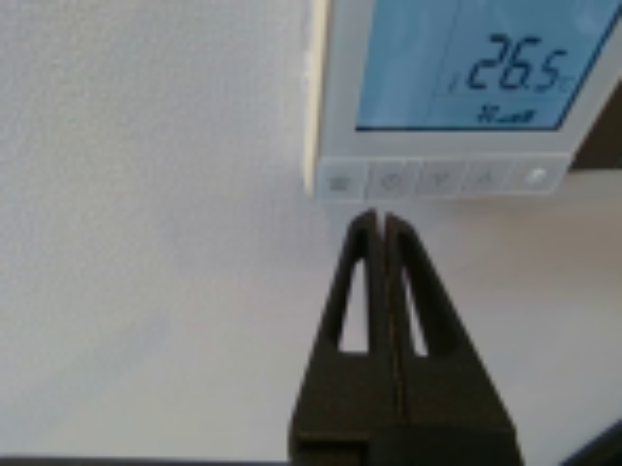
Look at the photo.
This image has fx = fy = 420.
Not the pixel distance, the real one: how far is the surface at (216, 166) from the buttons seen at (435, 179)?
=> Close to 7 centimeters.
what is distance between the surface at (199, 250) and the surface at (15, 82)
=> About 7 centimeters apart.
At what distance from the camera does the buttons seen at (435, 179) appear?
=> The camera is 13 centimeters from the buttons seen at (435, 179).
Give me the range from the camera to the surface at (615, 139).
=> Looks like 14 centimeters.
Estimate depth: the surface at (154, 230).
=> Somewhere near 14 centimeters.
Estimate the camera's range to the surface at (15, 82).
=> Around 10 centimeters.
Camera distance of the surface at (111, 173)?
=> I'd say 13 centimeters.
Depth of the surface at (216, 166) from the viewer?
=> 13 centimeters or so.
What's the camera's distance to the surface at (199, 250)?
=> 15 centimeters.
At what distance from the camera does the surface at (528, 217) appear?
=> Depth: 18 centimeters.
